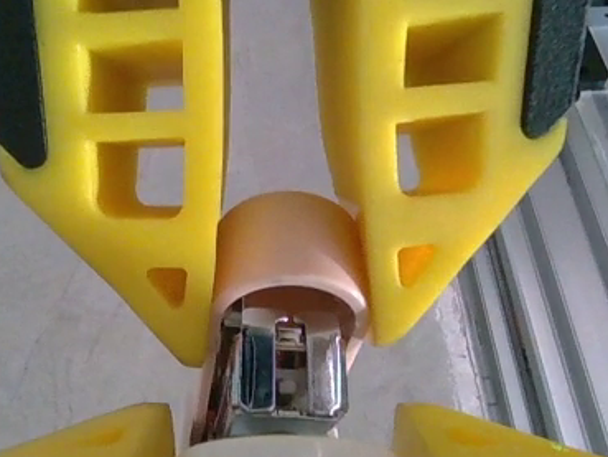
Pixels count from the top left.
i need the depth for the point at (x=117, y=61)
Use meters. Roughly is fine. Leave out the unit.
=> 0.07
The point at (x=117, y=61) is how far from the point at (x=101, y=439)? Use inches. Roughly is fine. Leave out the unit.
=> 2
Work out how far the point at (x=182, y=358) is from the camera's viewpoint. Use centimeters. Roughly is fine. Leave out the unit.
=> 8
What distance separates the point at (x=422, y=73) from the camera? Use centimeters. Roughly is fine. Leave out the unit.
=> 8
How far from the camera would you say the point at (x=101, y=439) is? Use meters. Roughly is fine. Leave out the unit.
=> 0.08
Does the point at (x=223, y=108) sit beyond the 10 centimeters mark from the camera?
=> No
